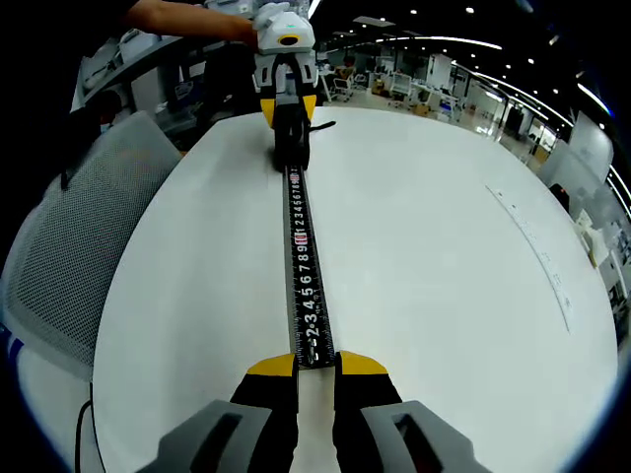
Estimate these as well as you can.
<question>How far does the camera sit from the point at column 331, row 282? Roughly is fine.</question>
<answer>6 inches</answer>
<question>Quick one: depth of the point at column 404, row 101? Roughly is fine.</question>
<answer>132 inches</answer>
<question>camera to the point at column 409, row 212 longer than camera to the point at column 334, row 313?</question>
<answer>yes</answer>
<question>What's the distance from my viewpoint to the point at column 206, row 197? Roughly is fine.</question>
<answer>9 inches</answer>
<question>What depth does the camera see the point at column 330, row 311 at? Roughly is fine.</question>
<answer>6 inches</answer>
